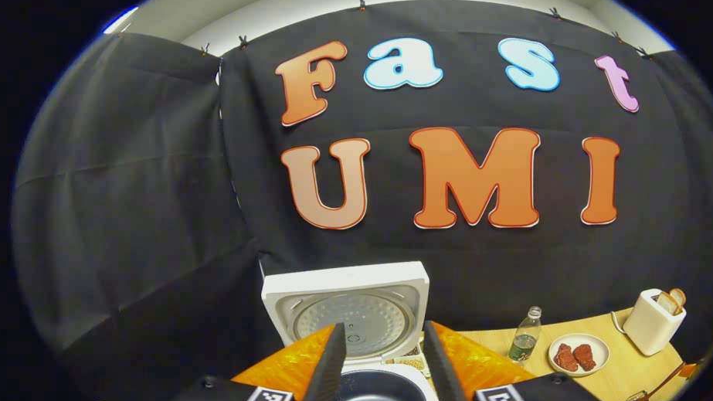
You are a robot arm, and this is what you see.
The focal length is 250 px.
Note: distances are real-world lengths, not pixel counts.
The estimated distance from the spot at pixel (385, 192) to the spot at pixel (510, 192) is 34.0 centimetres.
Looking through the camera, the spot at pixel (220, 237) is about 76.9 centimetres away.
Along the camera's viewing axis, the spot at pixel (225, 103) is 88.4 centimetres out.
